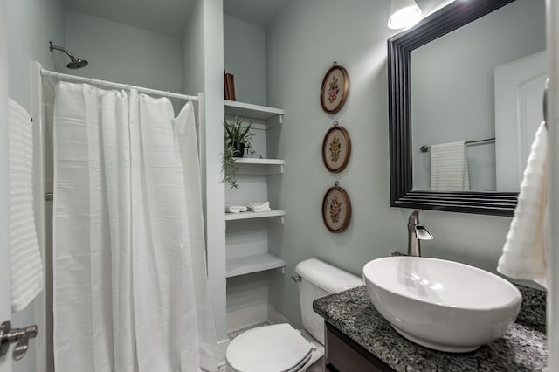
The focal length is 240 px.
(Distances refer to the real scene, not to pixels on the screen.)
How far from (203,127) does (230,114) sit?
1.56 feet

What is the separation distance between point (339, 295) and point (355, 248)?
534mm

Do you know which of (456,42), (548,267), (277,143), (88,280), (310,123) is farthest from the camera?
(277,143)

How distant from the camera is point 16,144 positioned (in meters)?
0.81

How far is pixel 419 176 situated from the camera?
1.10 meters

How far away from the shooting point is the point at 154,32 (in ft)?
7.08

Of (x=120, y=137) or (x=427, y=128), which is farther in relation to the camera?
(x=120, y=137)

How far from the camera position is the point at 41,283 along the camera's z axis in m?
0.86

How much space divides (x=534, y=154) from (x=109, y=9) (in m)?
2.62

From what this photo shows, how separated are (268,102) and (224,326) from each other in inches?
77.5

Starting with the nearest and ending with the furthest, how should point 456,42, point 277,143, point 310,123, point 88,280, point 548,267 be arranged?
point 548,267, point 456,42, point 88,280, point 310,123, point 277,143

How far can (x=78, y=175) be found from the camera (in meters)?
1.36

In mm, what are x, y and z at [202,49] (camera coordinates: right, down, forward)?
(-550, -973, 1722)

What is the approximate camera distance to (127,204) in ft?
4.59

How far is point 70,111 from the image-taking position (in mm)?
1339

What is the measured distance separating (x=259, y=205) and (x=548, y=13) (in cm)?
188

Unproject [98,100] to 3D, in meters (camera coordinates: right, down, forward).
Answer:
(-1.05, -0.50, 1.41)

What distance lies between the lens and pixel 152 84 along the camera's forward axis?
7.07ft

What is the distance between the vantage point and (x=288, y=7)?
2.06 m

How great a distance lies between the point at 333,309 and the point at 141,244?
45.8 inches

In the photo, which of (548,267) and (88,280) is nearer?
(548,267)

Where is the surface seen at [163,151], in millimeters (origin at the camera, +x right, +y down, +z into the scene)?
(-726, -217, 1519)

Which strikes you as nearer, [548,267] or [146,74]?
[548,267]
